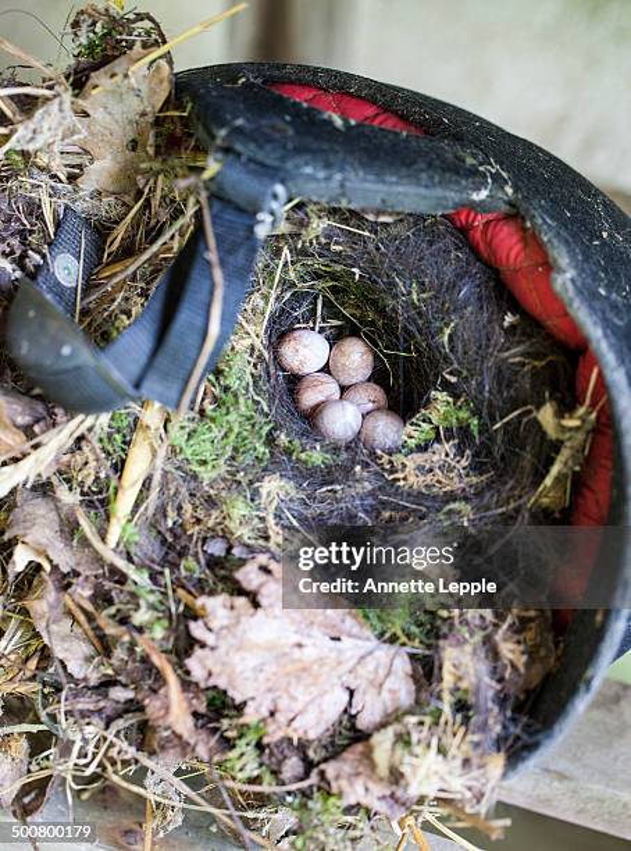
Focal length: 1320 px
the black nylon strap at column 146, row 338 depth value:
0.433 m
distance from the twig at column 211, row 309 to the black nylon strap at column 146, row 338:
0.026 m
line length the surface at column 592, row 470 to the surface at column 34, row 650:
0.216 m
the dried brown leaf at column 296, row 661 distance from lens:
0.440 m
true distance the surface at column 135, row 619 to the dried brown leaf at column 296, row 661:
0.057 m
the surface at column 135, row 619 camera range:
0.450 m
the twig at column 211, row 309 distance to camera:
0.424 m
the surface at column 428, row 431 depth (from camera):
0.507 m
